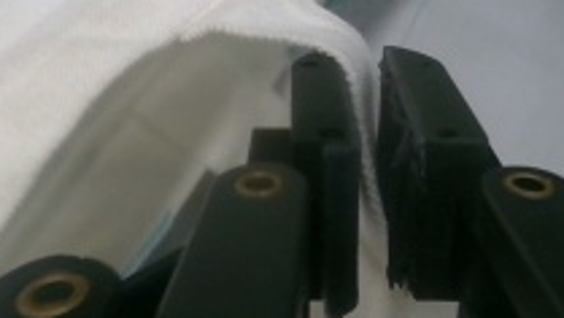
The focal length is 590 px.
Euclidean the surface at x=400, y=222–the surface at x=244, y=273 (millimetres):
35
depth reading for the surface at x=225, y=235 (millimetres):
68
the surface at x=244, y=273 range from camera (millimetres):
62
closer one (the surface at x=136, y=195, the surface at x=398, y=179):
surface at x=398, y=179
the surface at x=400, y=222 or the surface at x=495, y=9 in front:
surface at x=400, y=222
